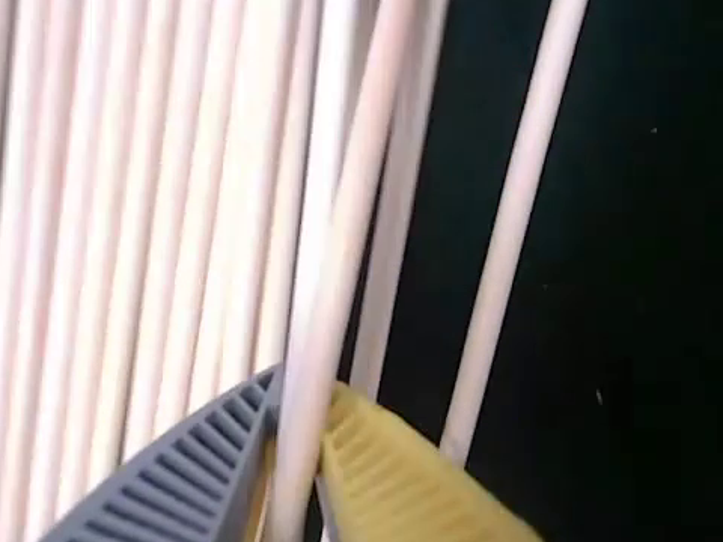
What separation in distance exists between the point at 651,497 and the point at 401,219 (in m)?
0.073

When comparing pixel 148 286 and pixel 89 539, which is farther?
pixel 148 286

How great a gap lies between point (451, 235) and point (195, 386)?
5.5cm

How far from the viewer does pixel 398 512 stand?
94 mm

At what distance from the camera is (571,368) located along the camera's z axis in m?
0.130

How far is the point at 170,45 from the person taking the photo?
0.114m

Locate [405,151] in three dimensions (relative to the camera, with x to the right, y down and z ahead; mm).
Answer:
(8, -21, 121)

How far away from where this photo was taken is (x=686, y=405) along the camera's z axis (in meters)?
0.132

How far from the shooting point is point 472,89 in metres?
0.121

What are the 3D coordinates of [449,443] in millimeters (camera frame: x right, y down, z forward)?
(17, 33, 130)

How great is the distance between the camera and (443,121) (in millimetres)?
122

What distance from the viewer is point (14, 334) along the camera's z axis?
0.129 m

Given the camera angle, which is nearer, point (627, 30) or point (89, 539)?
point (89, 539)

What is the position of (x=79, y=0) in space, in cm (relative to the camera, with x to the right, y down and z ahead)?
(-4.7, -4.5, 11.3)

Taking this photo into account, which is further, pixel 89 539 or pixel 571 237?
pixel 571 237

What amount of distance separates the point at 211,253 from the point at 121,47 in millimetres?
38

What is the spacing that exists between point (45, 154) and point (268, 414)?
6.2 centimetres

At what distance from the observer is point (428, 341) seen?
12.9cm

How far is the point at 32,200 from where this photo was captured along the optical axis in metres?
0.124

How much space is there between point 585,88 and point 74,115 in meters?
0.089

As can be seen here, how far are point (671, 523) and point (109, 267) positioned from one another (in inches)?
4.63
